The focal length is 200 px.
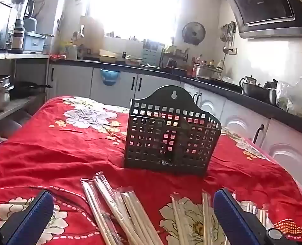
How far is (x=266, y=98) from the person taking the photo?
3.073ft

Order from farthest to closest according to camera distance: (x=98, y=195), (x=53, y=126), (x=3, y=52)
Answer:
1. (x=3, y=52)
2. (x=53, y=126)
3. (x=98, y=195)

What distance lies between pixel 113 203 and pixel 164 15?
2484mm

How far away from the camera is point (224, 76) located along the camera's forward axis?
6.831 ft

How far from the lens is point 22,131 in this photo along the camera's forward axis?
411 millimetres

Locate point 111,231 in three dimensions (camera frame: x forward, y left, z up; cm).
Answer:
(20.9, 4.6, -13.2)

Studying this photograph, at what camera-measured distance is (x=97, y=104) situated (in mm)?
712

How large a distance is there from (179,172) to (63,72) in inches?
63.85

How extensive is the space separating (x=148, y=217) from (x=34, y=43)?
1.60 meters

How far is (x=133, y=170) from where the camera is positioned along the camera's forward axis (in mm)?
354

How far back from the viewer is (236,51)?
6.177ft

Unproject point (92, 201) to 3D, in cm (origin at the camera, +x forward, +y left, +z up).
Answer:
(25.2, 8.1, -11.1)

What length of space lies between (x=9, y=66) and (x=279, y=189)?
2.06 metres

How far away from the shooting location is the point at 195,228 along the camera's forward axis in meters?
0.24

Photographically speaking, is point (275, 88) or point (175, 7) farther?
point (175, 7)

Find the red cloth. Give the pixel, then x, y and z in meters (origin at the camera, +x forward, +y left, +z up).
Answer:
(54, 147), at (0.362, 0.194, -0.049)

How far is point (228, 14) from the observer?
203.5 centimetres

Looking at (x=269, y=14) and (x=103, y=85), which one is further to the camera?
(x=103, y=85)
